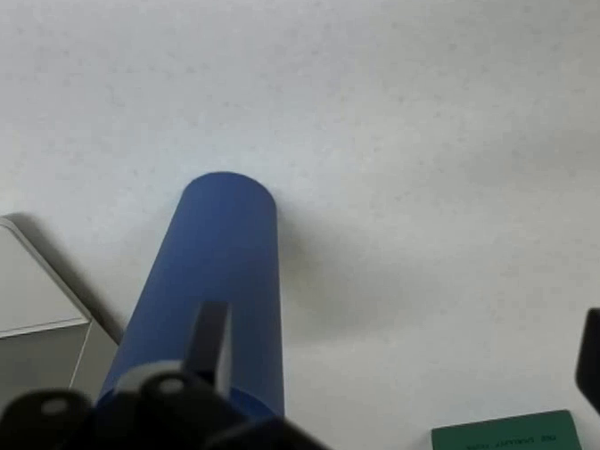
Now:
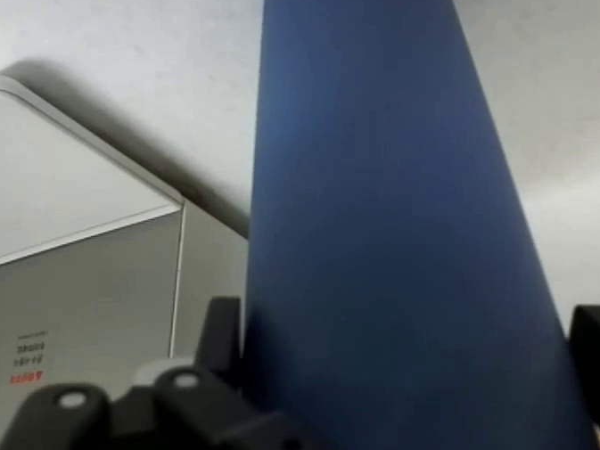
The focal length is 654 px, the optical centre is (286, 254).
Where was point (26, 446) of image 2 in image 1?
on the gripper
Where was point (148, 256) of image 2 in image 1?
[60, 349]
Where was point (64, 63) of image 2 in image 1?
[43, 219]
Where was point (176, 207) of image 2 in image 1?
[86, 320]
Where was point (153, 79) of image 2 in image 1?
[93, 237]
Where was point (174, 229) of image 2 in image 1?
[81, 335]
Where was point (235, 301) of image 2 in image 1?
on the gripper
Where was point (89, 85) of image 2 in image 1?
[53, 234]
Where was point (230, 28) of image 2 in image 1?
[143, 217]
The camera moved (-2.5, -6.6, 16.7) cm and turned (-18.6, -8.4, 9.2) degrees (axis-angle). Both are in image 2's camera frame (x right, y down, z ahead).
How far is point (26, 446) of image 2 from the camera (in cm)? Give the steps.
In image 1: it moves with the camera, so can't triangulate
Estimated depth ≈ 9.7 cm
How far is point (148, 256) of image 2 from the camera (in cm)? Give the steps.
In image 1: (60, 349)
Lens distortion: small
With the camera's turn undone = (60, 349) rotated by (18.6, 8.4, -9.2) degrees = (164, 162)
Shift in y = 162 − 256 = -94 px
Pixels from centre = 162 − 254 = -92 px
Depth = (focal length × move down − pixels from centre × move ahead) ÷ shift = (654 × (-6.6) − (-92) × 16.7) ÷ (-94) = (-4316.4 − (-1536.4)) ÷ (-94) = -2780 ÷ (-94) = 29.6 cm
